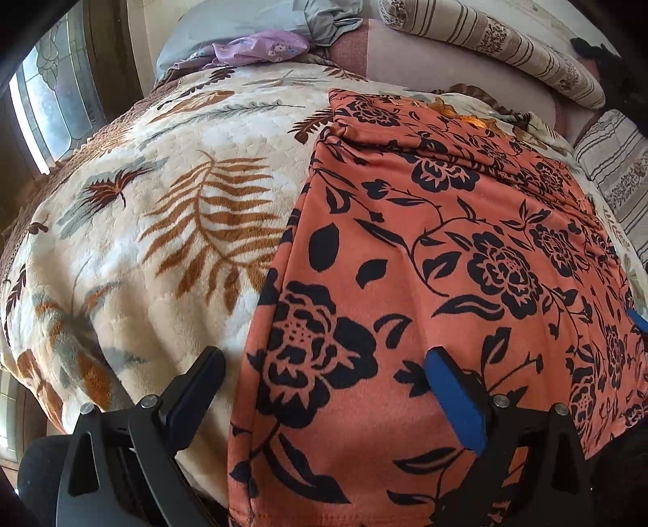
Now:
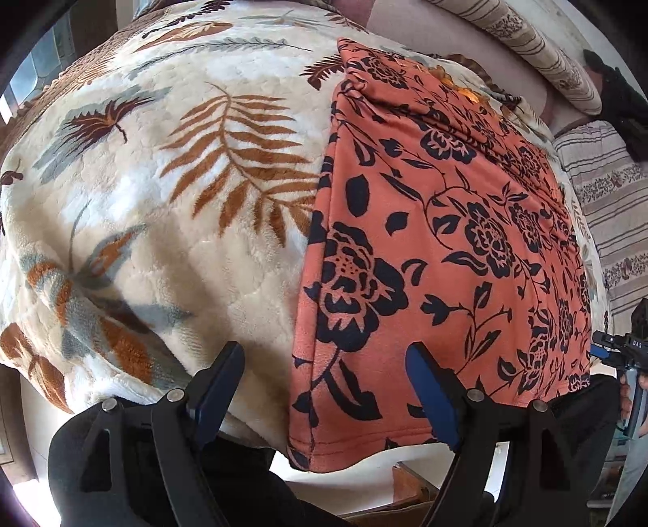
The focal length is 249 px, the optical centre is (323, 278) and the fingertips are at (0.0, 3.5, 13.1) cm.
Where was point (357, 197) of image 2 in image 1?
[322, 250]
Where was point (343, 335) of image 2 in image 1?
[285, 410]
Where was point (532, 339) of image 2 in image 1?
[574, 386]
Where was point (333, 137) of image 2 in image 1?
[305, 188]
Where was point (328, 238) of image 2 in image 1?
[280, 301]
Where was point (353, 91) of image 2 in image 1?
[331, 137]
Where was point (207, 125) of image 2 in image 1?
[187, 192]
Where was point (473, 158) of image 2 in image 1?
[476, 182]
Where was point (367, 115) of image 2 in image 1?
[348, 159]
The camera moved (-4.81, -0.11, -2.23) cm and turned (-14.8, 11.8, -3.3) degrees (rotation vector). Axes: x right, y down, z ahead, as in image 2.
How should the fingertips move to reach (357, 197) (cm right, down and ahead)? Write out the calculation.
Match in image 1: (322, 250)
Lens distortion: small
Corrected for the turn = (322, 250) rotated by (14.8, -11.8, 3.3) degrees = (272, 178)
Shift in x = 272 - 357 = -85 px
Pixels from centre = 272 - 323 = -51 px
Depth = (focal length · move right - pixels from centre · move ahead) / shift = (249 · (-4.81) - (-51) · (-2.23)) / (-85) = (-1197.69 - 113.73) / (-85) = -1311.42 / (-85) = 15.4 cm
Right of the camera ≈ 2.2 cm
Down from the camera ≈ -5.2 cm
From the fingertips = (right, down, depth) - fingertips = (2.2, -5.2, 15.4) - (0.0, 3.5, 13.1) = (2.2, -8.7, 2.3) cm
Between the fingers? no
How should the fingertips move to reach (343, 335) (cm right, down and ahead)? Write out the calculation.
Match in image 1: (285, 410)
Lens distortion: significant, but it mostly cancels in the depth
Corrected for the turn = (285, 410) rotated by (14.8, -11.8, 3.3) degrees = (231, 337)
Shift in x = 231 - 343 = -112 px
Pixels from centre = 231 - 323 = -92 px
Depth = (focal length · move right - pixels from centre · move ahead) / shift = (249 · (-4.81) - (-92) · (-2.23)) / (-112) = (-1197.69 - 205.16) / (-112) = -1402.85 / (-112) = 12.5 cm
Right of the camera = (x - centre x) · depth / focal length = (343 - 323) · 12.5 / 249 = 1.0 cm
Down from the camera = (y - centre y) · depth / focal length = (335 - 278) · 12.5 / 249 = 2.9 cm
From the fingertips = (right, down, depth) - fingertips = (1.0, 2.9, 12.5) - (0.0, 3.5, 13.1) = (1.0, -0.6, -0.6) cm
Between the fingers? yes
